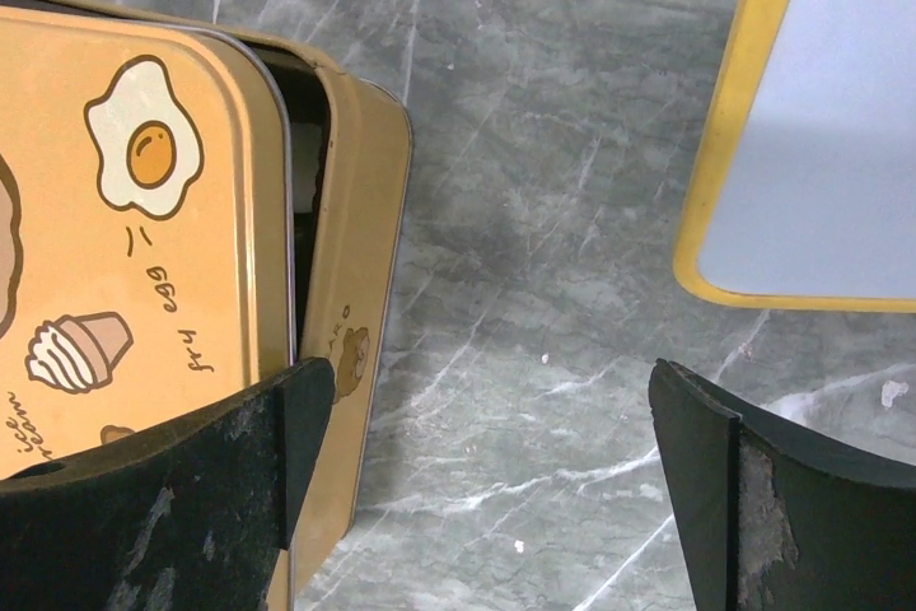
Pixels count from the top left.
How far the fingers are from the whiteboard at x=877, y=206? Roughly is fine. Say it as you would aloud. ten centimetres
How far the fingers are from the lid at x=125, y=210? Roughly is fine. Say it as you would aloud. ten centimetres
